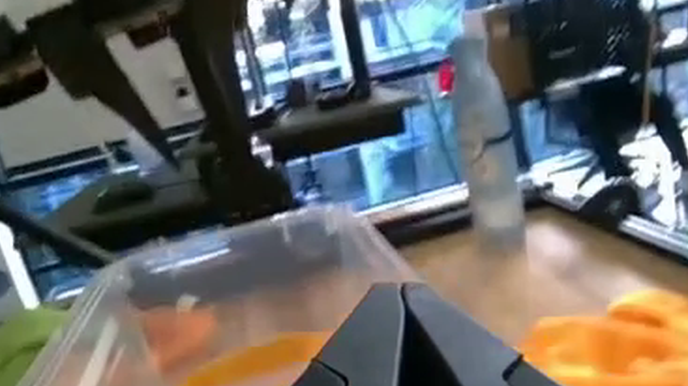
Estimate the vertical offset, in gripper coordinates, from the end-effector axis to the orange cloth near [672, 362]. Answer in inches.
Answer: down: 5.7 in
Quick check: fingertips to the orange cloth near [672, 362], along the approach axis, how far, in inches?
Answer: 7.6 in
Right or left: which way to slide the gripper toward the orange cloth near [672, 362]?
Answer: right
